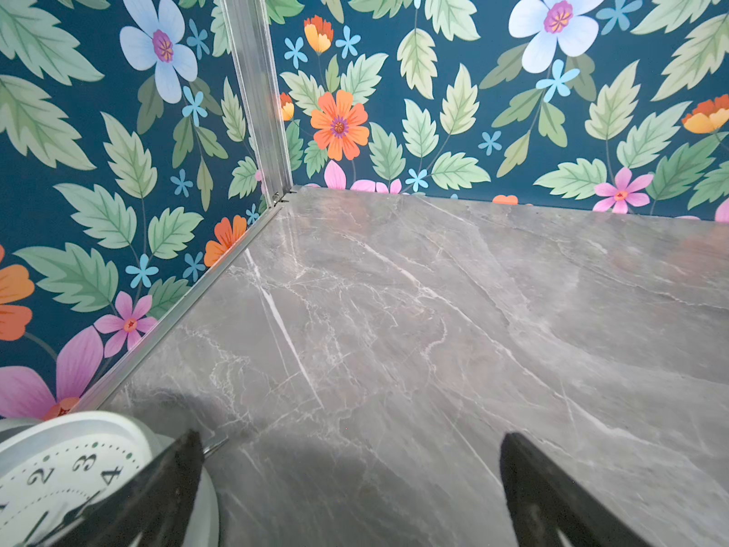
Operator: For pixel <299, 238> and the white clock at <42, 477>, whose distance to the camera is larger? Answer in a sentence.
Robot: In terms of distance to the camera, between pixel <299, 238> and the white clock at <42, 477> the larger belongs to pixel <299, 238>.
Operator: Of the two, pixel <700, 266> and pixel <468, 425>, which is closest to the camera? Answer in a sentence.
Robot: Between pixel <700, 266> and pixel <468, 425>, the one closer to the camera is pixel <468, 425>.
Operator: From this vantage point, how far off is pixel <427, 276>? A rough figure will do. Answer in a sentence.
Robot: Judging by eye, pixel <427, 276> is 30 centimeters from the camera.
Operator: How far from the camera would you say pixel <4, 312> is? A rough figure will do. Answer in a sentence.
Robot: In camera coordinates, pixel <4, 312> has a depth of 21 centimeters.
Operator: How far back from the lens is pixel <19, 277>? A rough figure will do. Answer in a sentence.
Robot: The distance between the camera and pixel <19, 277> comes out to 21 centimeters.
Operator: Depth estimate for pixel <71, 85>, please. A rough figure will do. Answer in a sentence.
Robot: Along the camera's viewing axis, pixel <71, 85> is 23 centimeters out.
